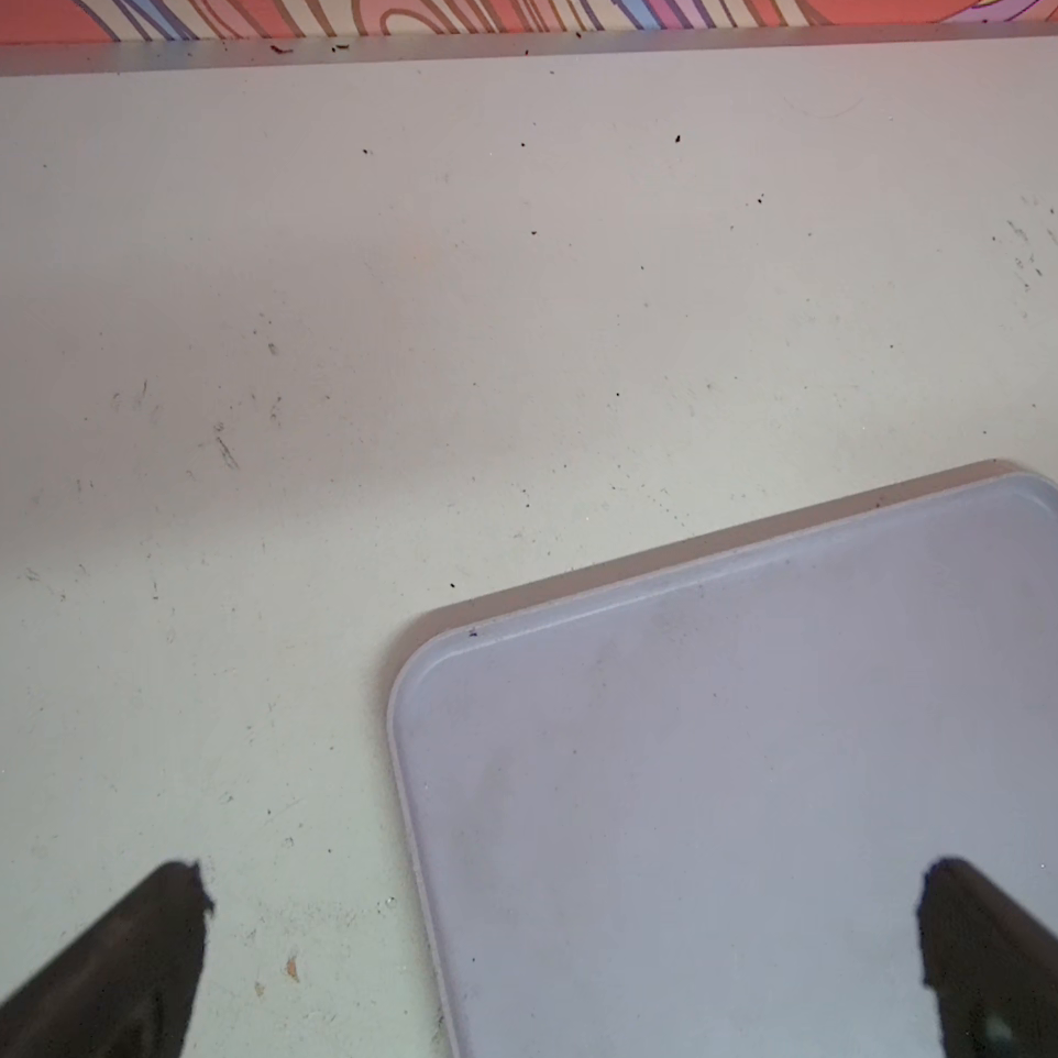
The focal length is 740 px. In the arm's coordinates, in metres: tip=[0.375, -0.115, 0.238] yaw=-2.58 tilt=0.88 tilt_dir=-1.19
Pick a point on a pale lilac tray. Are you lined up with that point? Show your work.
Pale lilac tray: pixel (814, 755)
Where the gripper would land, going straight down: (437, 854)
Offset right in the image ≈ 0.169 m
Offset up in the image ≈ 0.036 m
Image right, in the arm's axes = (cos(yaw), sin(yaw)) = (cos(-2.58), sin(-2.58)) = (-0.846, -0.533)
Image up, in the arm's axes = (-sin(yaw), cos(yaw)) = (0.533, -0.846)
Move = offset right × image right + offset up × image up = 0.169 × (-0.846, -0.533) + 0.036 × (0.533, -0.846) = (-0.124, -0.121) m
New position = tip + move = (0.375, -0.115) + (-0.124, -0.121) = (0.251, -0.236) m
Distance to move = √((-0.124)² + (-0.121)²) = 0.173 m
Lined up (within 0.02 m)? 0.173 ≥ 0.02, so no
